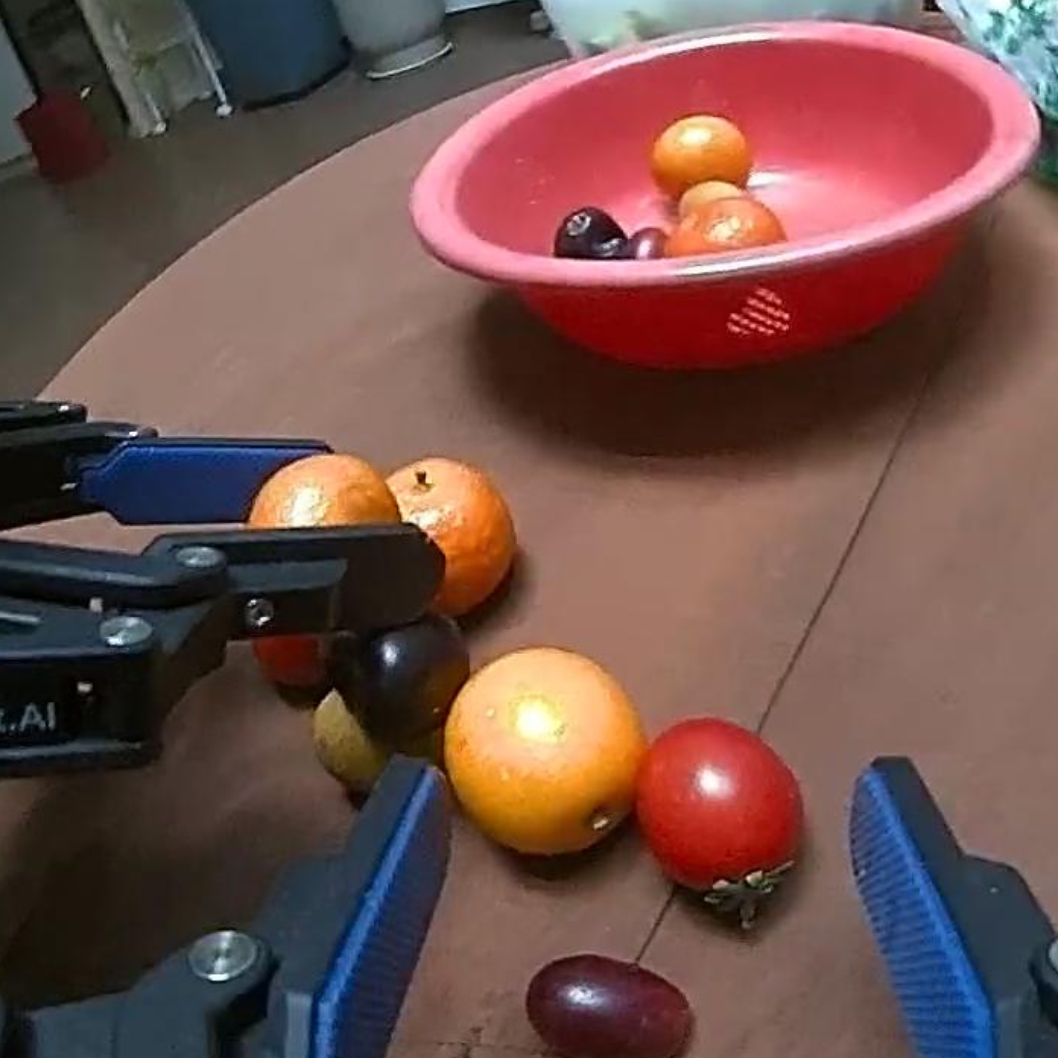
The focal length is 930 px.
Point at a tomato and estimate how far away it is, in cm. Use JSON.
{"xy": [718, 803], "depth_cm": 15.1}
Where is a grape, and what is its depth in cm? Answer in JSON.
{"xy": [607, 1011], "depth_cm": 14.0}
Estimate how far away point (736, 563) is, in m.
0.222
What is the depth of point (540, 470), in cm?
26.0
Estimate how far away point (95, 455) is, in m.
0.177
